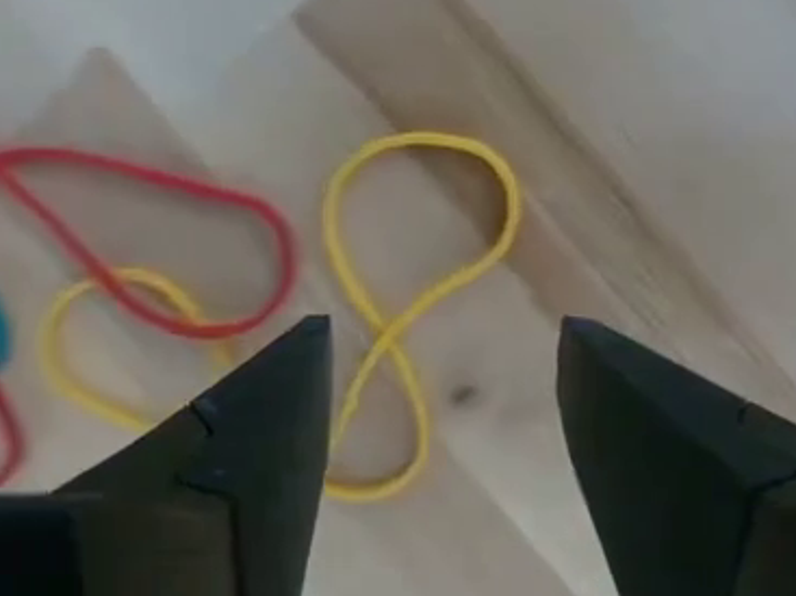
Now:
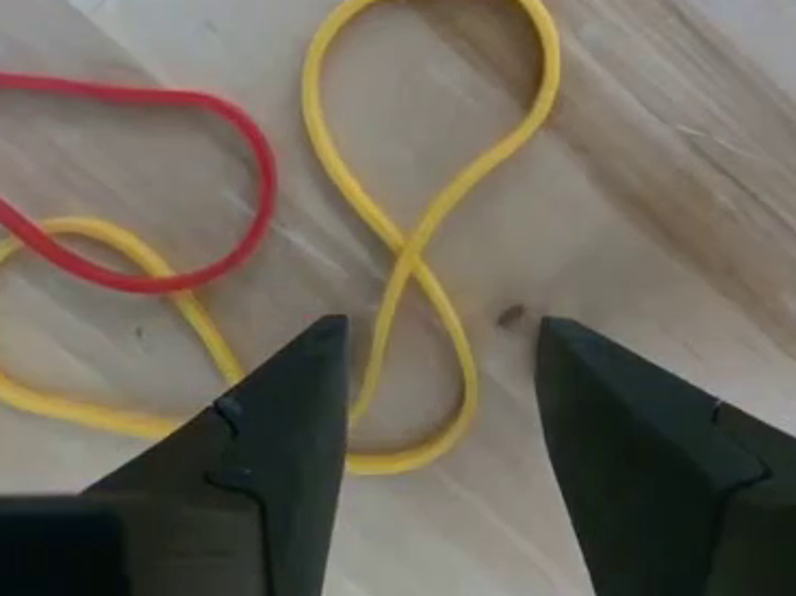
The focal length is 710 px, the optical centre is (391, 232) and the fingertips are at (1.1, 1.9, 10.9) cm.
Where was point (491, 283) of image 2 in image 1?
[448, 367]
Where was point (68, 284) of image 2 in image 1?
[129, 320]
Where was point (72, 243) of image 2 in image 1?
[135, 289]
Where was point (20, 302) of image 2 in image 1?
[93, 327]
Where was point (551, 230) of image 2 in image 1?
[498, 335]
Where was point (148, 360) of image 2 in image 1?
[178, 386]
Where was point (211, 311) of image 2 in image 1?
[234, 356]
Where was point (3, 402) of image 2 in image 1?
[65, 397]
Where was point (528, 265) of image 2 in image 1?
[477, 359]
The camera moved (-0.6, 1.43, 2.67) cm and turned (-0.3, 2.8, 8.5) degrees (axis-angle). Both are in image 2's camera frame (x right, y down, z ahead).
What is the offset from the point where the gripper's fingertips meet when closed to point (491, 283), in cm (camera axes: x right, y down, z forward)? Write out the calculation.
Same point in image 1: (448, 367)
Lens distortion: small
Corrected for the turn = (448, 367) rotated by (0.3, -2.8, -8.5) degrees = (432, 355)
Shift in y = 355 - 283 = 72 px
Pixels from centre = 355 - 232 = 123 px
Depth = (focal length × move down - pixels from centre × move ahead) / shift = (710 × 1.43 - 123 × 2.67) / 72 = (1015.3 - 328.41) / 72 = 686.89 / 72 = 9.5 cm
Right of the camera = (x - centre x) × depth / focal length = (491 - 391) × 9.5 / 710 = 1.3 cm
Down from the camera = (y - centre y) × depth / focal length = (283 - 232) × 9.5 / 710 = 0.7 cm
Offset = (right, down, depth) - fingertips = (1.3, 0.7, 9.5) - (1.1, 1.9, 10.9) = (0.2, -1.2, -1.4) cm
If I closed now, would that point be between the fingertips? maybe
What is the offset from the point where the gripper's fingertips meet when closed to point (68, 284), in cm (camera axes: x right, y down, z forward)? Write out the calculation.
Same point in image 1: (129, 320)
Lens distortion: small
Corrected for the turn = (129, 320) rotated by (0.3, -2.8, -8.5) degrees = (105, 359)
Shift in y = 359 - 284 = 75 px
Pixels from centre = 359 - 232 = 127 px
Depth = (focal length × move down - pixels from centre × move ahead) / shift = (710 × 1.43 - 127 × 2.67) / 75 = (1015.3 - 339.09) / 75 = 676.21 / 75 = 9.0 cm
Right of the camera = (x - centre x) × depth / focal length = (68 - 391) × 9.0 / 710 = -4.1 cm
Down from the camera = (y - centre y) × depth / focal length = (284 - 232) × 9.0 / 710 = 0.7 cm
Offset = (right, down, depth) - fingertips = (-4.1, 0.7, 9.0) - (1.1, 1.9, 10.9) = (-5.2, -1.2, -1.9) cm
If I closed now, would that point be between the fingertips? no
